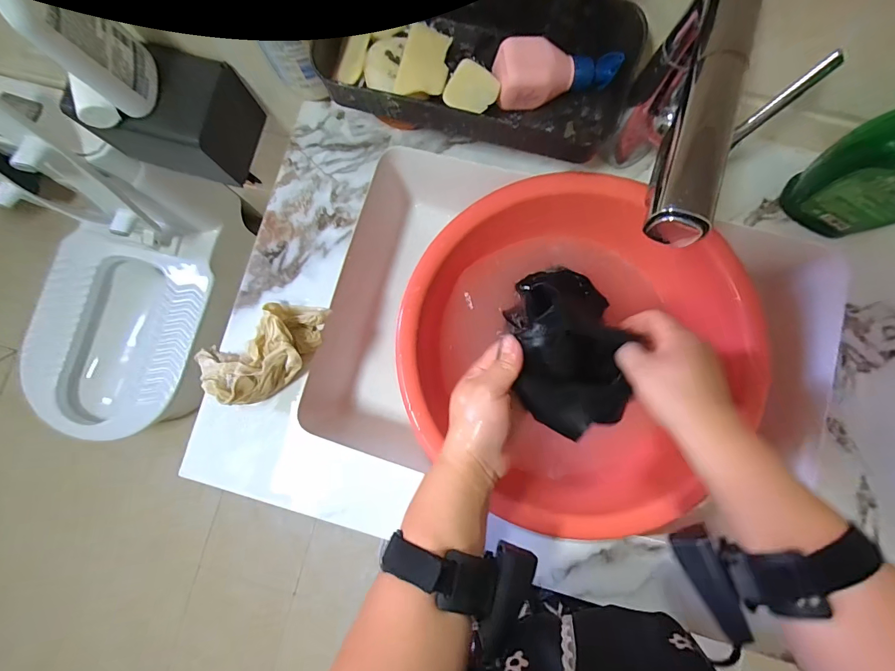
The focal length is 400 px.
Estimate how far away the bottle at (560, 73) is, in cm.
34.9
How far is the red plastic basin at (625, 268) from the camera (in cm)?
44.1
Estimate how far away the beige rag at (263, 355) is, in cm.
38.4
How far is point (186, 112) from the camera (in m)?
0.507
